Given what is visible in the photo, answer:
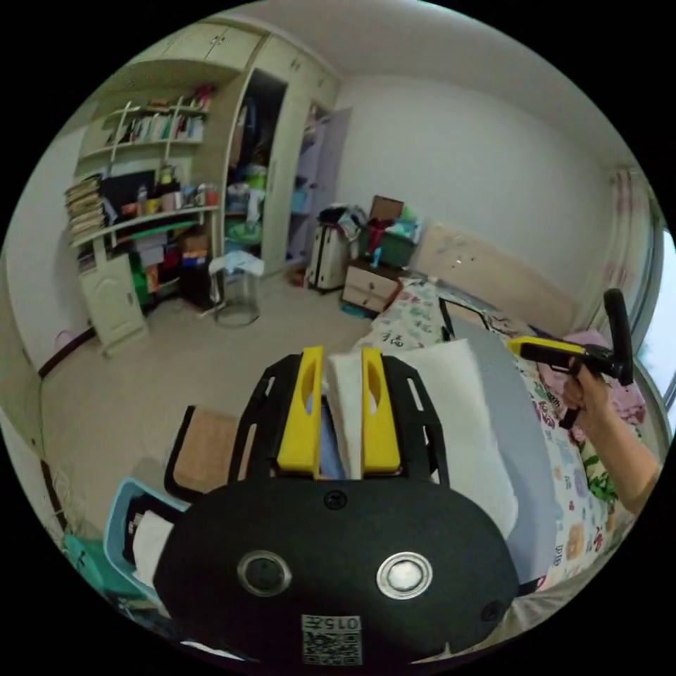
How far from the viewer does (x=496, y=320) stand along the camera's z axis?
1.86 meters

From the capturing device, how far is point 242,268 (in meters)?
1.71

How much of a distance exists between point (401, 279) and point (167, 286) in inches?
119.52

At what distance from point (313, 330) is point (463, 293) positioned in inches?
86.30

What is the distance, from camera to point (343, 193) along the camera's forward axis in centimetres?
263.9

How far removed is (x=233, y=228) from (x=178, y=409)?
2120 mm

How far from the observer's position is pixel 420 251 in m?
2.54

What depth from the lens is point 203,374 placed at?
1.46 m

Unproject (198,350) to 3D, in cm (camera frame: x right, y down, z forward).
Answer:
(-139.1, 5.1, 163.8)

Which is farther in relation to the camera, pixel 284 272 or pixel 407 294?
pixel 284 272

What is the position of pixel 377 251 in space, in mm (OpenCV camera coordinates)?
(481, -1207, 2346)

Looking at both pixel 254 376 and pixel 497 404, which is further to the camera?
pixel 254 376

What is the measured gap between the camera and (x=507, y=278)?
2.15m

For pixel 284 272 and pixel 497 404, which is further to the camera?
pixel 284 272

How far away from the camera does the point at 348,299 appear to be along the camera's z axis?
2626 mm

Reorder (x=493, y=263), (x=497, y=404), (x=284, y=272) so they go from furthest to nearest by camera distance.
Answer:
(x=284, y=272)
(x=493, y=263)
(x=497, y=404)

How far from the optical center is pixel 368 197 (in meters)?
2.54

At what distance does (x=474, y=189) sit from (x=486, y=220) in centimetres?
47.9

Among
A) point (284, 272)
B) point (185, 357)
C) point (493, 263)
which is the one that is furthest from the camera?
point (284, 272)

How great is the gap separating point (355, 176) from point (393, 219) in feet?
3.33

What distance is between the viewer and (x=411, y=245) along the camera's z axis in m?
2.29

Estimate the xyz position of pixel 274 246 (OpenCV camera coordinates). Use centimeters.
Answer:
(-98.3, -147.0, 262.8)

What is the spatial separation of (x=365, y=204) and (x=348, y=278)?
54.66 inches
